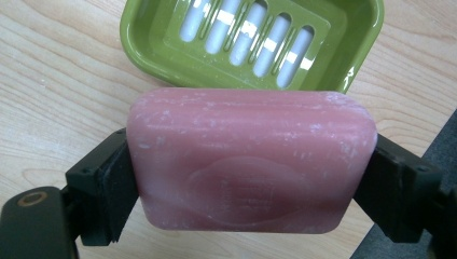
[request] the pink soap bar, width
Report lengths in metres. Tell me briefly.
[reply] About 0.048 m, judging by the image.
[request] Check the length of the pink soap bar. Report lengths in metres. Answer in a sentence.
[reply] I'd put the pink soap bar at 0.071 m.
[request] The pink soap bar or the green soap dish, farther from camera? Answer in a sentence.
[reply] The more distant is the green soap dish.
